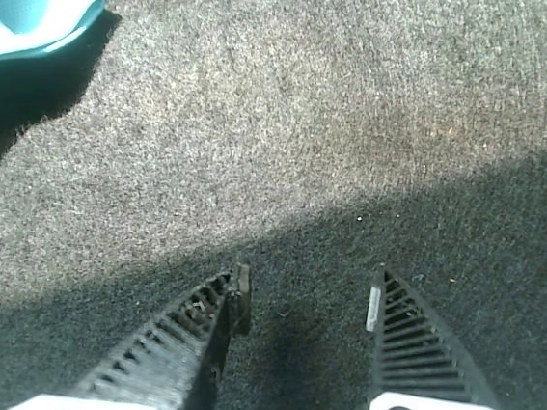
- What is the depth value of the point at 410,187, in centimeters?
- Approx. 16.7 centimeters.
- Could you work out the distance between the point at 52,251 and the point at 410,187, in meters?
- Approx. 0.145 meters.
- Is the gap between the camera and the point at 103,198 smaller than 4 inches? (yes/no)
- No.
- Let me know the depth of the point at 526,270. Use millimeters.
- Approx. 160 millimeters.
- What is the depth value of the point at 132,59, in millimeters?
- Approx. 183 millimeters.
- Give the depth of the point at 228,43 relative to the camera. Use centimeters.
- Approx. 18.0 centimeters.
